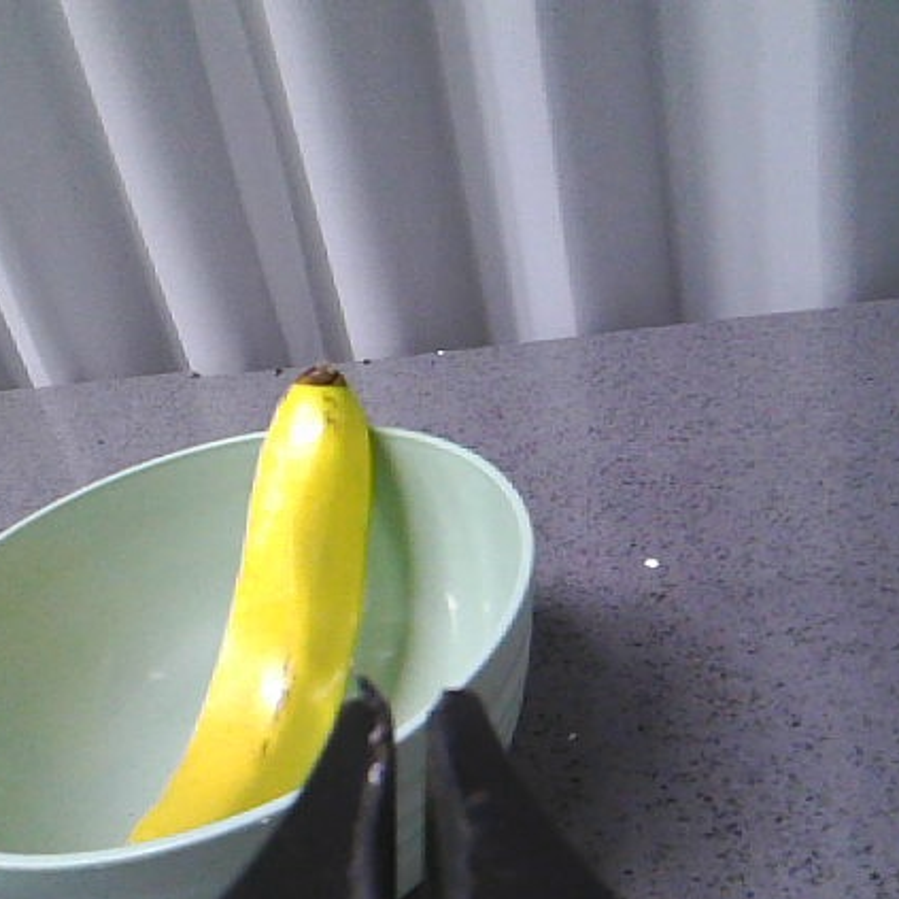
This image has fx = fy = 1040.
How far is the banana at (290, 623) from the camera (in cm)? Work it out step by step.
True span ≈ 4.2 cm
Edge pixels: (233, 604), (353, 645)
Span in pixels = √((353 - 233)² + (645 - 604)²) = 127 px
Depth = focal length · true span / span in pixels = 1040 · 4.2 / 127 = 34.4 cm
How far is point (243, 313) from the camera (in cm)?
72.8
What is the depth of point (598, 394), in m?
0.573
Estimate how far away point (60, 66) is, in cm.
67.1
